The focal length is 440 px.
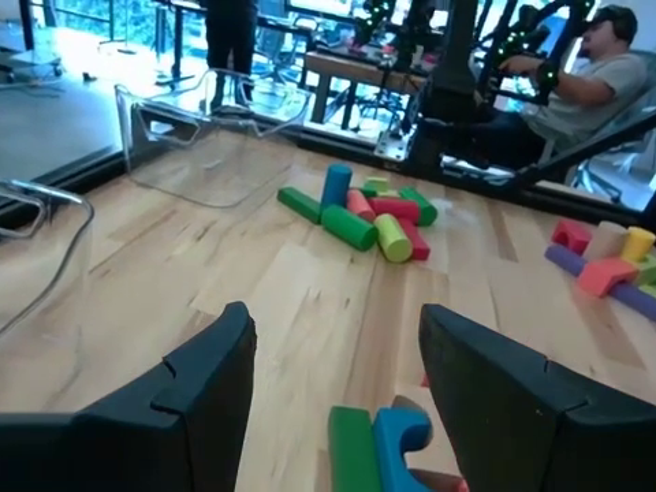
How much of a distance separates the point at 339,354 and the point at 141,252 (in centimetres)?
20.7

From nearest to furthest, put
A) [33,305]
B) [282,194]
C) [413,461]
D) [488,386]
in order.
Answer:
1. [488,386]
2. [413,461]
3. [33,305]
4. [282,194]

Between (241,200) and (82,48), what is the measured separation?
4.492 meters

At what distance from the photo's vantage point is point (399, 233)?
487 millimetres

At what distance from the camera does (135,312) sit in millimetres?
330

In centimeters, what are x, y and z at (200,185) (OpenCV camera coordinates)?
(-15.5, -7.3, 52.7)

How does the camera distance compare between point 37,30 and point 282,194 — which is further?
point 37,30

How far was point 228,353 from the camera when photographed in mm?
77

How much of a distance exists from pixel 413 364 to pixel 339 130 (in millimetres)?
593

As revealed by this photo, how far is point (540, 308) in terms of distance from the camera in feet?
1.526

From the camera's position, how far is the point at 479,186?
0.739 m

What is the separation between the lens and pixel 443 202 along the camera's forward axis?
2.224 ft

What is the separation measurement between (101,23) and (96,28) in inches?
2.78

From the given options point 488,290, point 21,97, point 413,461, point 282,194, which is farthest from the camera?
point 21,97

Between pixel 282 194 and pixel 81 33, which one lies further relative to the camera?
pixel 81 33

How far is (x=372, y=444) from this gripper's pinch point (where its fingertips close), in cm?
17.6

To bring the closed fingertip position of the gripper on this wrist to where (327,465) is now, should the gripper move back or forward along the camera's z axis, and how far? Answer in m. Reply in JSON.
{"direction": "forward", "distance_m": 0.147}

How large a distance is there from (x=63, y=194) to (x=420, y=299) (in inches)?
12.35

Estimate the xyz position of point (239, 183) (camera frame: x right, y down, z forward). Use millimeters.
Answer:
(-118, -83, 583)

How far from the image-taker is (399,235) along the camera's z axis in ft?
1.574

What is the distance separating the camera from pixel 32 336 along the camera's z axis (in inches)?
11.26

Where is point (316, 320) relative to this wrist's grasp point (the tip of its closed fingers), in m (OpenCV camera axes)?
(-0.013, 0.042, 0.261)

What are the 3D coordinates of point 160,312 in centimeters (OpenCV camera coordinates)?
(-13.1, 5.2, 33.7)

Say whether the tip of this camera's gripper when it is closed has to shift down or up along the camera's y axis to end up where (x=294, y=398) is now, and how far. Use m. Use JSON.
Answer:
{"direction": "down", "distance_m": 0.082}

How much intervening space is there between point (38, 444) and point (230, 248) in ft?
1.352

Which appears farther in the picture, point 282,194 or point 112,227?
point 282,194

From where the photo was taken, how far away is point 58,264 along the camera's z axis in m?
0.358
